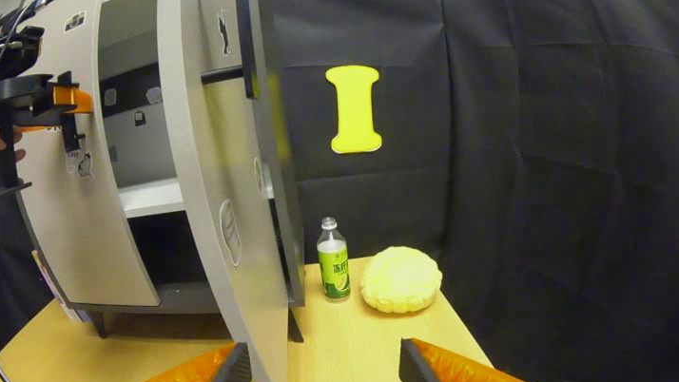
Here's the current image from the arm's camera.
**Tell me the distance from the camera to the spot at (437, 40). (Unit: centimetres) Roughly is fine. Number only.**
86

**Roughly how far is the spot at (478, 86) from the spot at (437, 40) in the actual scene in centimetres? Roughly is fine. Number only.**
22

**Need the farther of the spot at (478, 86) and the spot at (280, 3) from the camera.**
spot at (478, 86)

**I'd like the distance from the camera to the spot at (225, 253). (Unit: centimetres) Roughly is fine. Number only.**
18

**Please report the distance between the lens and the spot at (188, 71). (Unit: centimetres) Roughly is fine. Number only.**
15

**closer to camera: the spot at (77, 322) or the spot at (222, 16)?**
spot at (222, 16)

